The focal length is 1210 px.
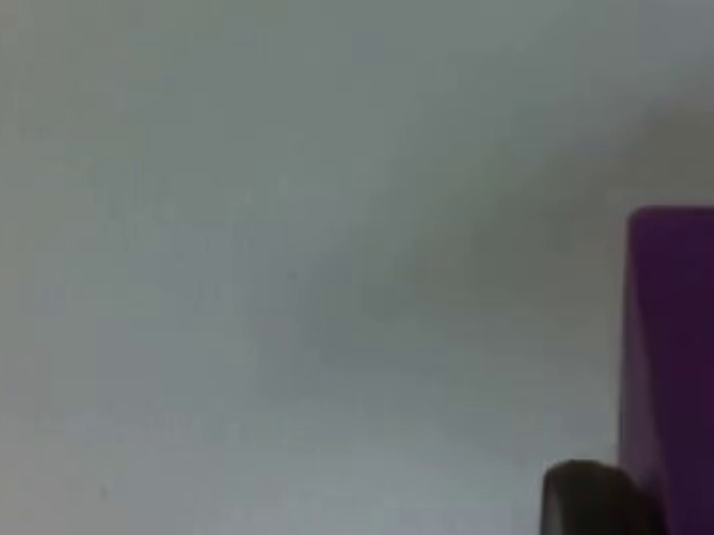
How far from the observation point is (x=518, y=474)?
0.547ft

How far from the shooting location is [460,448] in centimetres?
16.8

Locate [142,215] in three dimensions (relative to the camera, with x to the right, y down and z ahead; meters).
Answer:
(-0.031, -0.007, 0.172)

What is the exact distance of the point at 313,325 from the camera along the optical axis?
0.556 feet

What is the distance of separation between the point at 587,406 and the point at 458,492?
0.069 ft

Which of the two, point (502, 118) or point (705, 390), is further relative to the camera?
point (502, 118)

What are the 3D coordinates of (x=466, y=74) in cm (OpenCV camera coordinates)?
(1.5, -2.6, 16.4)

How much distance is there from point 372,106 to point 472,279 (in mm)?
27

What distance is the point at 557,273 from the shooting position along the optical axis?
16.5 centimetres

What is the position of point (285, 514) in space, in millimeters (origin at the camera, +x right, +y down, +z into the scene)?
(-10, 35, 172)

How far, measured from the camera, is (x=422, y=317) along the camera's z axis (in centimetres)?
16.8

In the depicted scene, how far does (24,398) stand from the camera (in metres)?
0.176

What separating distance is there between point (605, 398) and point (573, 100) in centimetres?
4.0

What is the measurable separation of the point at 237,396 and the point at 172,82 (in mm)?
46

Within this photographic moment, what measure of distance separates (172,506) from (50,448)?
20mm

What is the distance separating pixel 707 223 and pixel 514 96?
4.0 cm

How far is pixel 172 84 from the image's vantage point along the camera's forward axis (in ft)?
0.557

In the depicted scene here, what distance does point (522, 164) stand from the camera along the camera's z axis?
0.540ft

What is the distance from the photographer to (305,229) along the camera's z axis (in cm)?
16.9

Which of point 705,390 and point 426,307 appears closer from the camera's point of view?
point 705,390
